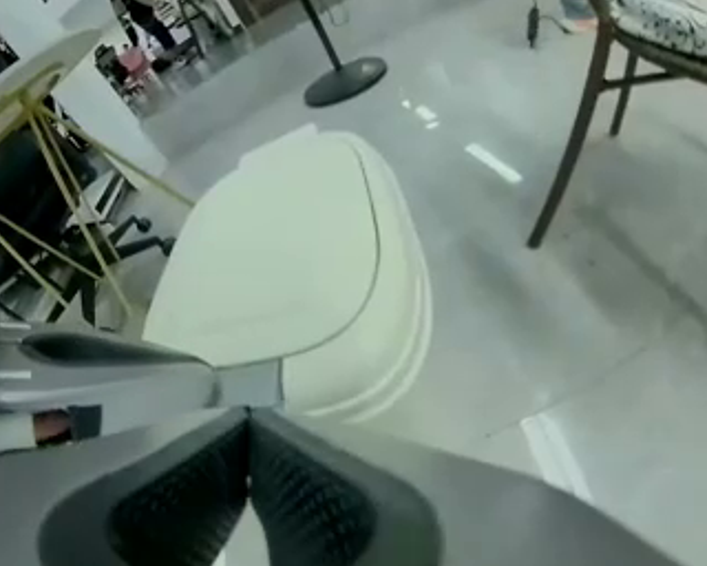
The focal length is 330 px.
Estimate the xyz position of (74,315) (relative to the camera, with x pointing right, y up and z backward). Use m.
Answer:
(-1.075, -0.162, -1.007)

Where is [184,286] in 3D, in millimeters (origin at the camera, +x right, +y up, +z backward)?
(-138, -5, -250)

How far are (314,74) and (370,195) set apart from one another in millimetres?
1885

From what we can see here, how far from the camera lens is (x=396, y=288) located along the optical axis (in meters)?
0.190

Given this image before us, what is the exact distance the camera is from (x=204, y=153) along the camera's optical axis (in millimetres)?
1600

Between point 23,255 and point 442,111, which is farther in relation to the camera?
point 442,111

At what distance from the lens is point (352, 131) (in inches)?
44.82

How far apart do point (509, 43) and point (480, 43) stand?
5.29 inches

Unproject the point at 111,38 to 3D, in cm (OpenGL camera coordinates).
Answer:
(-414.6, 444.8, -392.7)

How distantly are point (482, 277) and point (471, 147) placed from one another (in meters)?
0.424

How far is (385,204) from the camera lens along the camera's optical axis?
232 mm

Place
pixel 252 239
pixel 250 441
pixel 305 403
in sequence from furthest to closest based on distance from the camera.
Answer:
1. pixel 252 239
2. pixel 305 403
3. pixel 250 441

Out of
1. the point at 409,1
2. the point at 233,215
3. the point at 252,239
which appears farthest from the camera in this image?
the point at 409,1

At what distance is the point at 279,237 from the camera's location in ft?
0.797

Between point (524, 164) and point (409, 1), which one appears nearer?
point (524, 164)

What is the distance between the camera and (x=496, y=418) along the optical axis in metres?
0.492

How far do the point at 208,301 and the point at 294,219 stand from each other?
91 millimetres

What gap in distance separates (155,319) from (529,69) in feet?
4.282

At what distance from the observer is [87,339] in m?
0.119

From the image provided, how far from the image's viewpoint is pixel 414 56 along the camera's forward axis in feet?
4.475

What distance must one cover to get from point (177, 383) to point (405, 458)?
0.099m

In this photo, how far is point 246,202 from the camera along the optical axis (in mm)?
294

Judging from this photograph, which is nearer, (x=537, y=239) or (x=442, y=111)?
(x=537, y=239)
